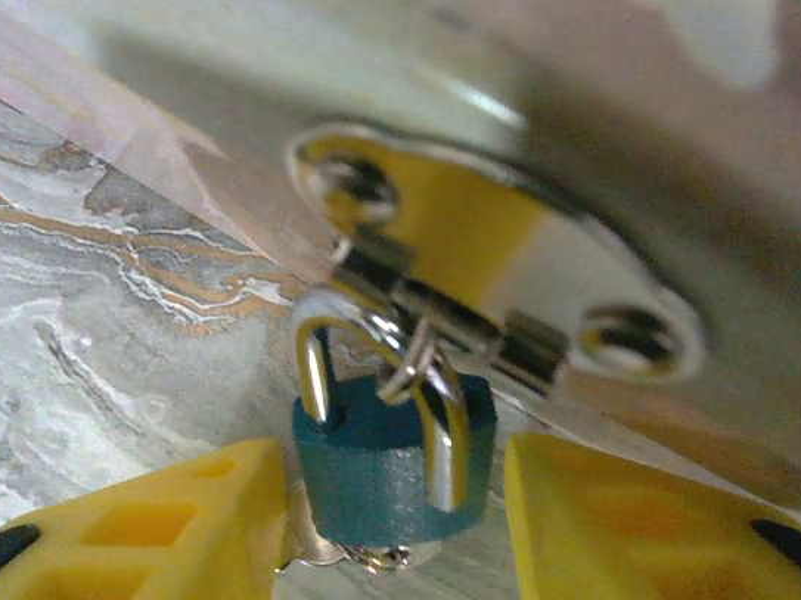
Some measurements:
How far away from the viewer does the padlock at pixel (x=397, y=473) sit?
Roughly 0.08 meters.
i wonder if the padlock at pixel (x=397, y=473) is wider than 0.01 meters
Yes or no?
Yes.
